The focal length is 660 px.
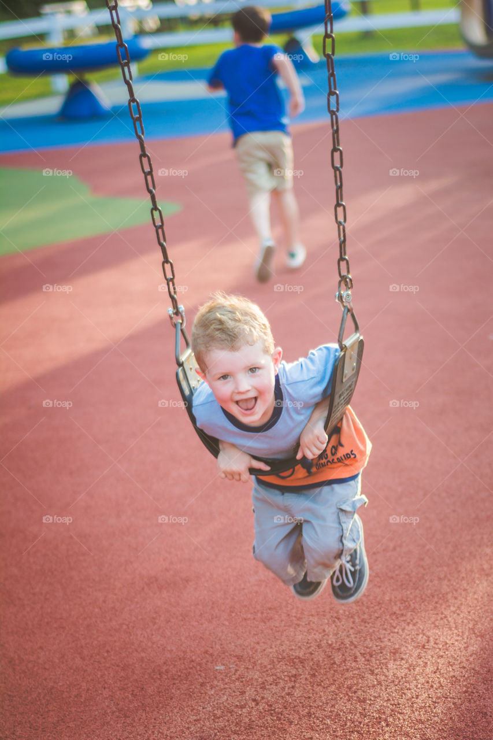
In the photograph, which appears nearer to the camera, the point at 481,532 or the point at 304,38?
the point at 481,532

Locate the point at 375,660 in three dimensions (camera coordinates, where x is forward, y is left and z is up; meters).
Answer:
(2.24, -0.44, -0.99)

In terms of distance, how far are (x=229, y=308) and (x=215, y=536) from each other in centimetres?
135

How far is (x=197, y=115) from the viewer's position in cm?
1384

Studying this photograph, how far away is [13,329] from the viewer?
5.34m

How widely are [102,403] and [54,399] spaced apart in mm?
358

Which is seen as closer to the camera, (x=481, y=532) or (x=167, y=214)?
(x=481, y=532)

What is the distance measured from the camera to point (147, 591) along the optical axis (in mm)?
2732

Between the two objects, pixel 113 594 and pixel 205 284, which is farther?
pixel 205 284

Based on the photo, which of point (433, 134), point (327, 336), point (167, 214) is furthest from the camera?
point (433, 134)

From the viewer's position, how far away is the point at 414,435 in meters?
3.44

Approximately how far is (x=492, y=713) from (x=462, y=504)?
1.04 meters

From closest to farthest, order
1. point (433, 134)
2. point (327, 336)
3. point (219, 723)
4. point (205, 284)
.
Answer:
point (219, 723)
point (327, 336)
point (205, 284)
point (433, 134)

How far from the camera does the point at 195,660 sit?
7.80ft

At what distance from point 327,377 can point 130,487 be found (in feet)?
5.40

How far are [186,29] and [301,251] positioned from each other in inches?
1025

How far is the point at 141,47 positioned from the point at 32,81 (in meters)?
10.1

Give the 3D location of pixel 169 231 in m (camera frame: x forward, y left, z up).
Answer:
(7.19, 0.85, 1.51)

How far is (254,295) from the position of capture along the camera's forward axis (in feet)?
17.5

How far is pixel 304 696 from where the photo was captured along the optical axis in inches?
85.2

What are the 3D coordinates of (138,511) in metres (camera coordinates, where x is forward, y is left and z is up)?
(3.21, 0.53, -0.69)

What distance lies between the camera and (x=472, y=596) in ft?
8.00

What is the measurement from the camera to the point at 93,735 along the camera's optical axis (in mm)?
2170
